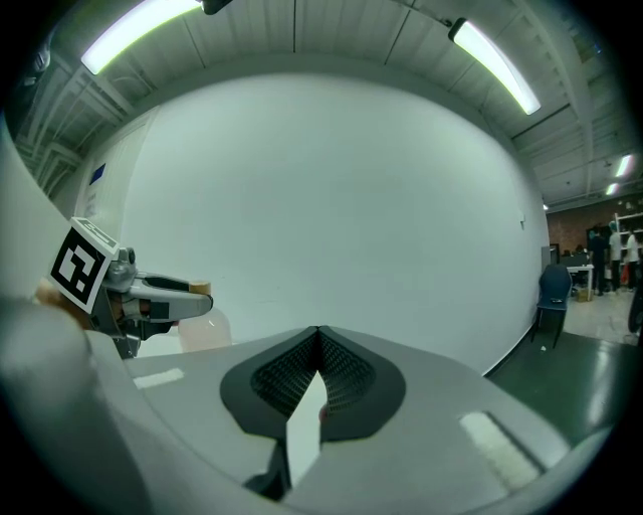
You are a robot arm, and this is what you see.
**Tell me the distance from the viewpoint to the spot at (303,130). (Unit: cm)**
55.5 centimetres

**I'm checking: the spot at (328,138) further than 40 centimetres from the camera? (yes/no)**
yes

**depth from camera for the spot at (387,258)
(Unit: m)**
0.554 metres

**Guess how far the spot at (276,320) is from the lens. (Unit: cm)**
49.7 centimetres

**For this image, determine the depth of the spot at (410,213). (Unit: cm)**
57.7 centimetres

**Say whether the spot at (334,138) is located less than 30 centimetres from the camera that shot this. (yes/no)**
no

